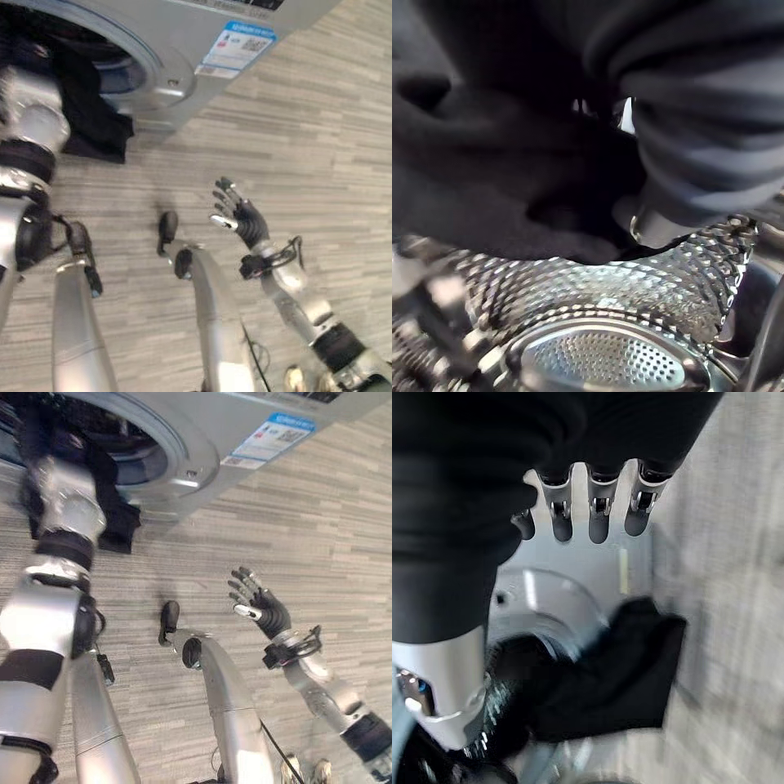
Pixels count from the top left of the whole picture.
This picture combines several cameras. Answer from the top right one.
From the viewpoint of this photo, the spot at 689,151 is 6.3cm away.
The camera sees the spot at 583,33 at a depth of 6.1cm.
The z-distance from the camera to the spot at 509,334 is 48.5cm.
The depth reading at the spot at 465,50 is 8.9cm.
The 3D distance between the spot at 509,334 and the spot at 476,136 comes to 50.2cm.
